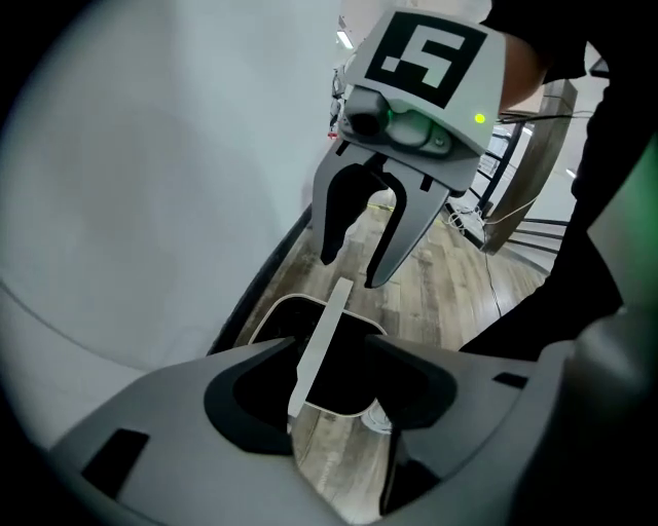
Q: I want to know how far the spot at pixel 395,146 is from the camera.
A: It's 3.3 inches away.
Q: What depth does the camera see the spot at pixel 382,268 at?
A: That's 4.6 inches.
Q: Which would the camera see as farther away: the spot at pixel 284,207 or the spot at pixel 413,178?
A: My answer is the spot at pixel 284,207.
Q: Where along the depth axis is the spot at pixel 289,241, counting from the camera?
A: It's about 28.7 inches away.
Q: From where this photo was taken, how far away is the spot at pixel 191,234?
A: That's 9.9 inches.
Q: Quick one: depth of the spot at pixel 299,239?
A: It's 32.3 inches away.
Q: How far is the spot at pixel 289,241 to the spot at pixel 191,234?
A: Straight line: 19.1 inches.
